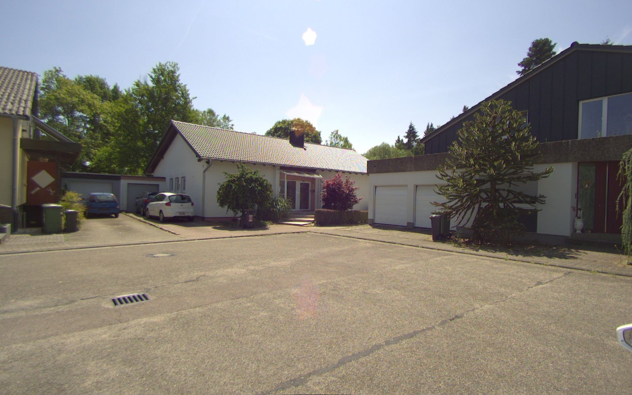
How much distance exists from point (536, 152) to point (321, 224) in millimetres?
11207

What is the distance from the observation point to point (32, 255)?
8282 mm

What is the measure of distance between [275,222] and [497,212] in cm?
1176

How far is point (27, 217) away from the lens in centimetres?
1836

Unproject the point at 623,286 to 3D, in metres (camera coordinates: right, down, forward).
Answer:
(5.78, 1.58, 6.14)

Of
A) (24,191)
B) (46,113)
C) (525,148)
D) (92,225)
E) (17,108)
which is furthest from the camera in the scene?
(46,113)

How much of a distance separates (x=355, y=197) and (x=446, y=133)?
7.29m

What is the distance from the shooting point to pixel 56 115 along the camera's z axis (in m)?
48.8

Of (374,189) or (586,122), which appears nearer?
(586,122)

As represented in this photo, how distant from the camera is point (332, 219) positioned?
20.0 metres

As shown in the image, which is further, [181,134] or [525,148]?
[181,134]

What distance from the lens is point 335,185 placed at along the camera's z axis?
70.9 feet

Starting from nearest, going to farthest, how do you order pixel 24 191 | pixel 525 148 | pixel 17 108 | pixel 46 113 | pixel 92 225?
pixel 525 148
pixel 17 108
pixel 92 225
pixel 24 191
pixel 46 113

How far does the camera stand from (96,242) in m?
10.6

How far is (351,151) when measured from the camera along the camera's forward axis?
61.2 metres

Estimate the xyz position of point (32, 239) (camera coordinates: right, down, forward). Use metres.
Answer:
(-9.57, 1.28, 10.84)

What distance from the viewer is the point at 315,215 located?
1920cm

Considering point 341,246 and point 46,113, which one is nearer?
point 341,246

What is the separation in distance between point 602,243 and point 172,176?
2410 centimetres

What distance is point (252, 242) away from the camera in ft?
38.1

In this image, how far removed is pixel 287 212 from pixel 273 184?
7.89ft

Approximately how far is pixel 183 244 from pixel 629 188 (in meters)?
12.6

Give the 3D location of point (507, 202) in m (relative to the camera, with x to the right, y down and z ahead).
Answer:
(6.99, 0.09, 11.97)
